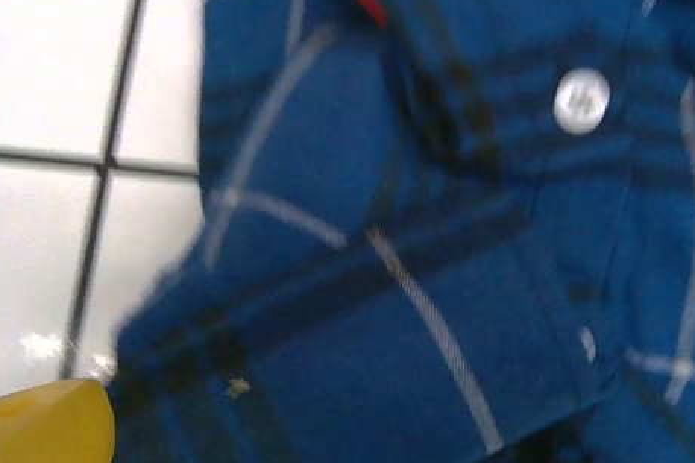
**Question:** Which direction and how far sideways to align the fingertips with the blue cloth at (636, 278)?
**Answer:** Right 60 mm

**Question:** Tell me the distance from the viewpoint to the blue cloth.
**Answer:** ~153 mm

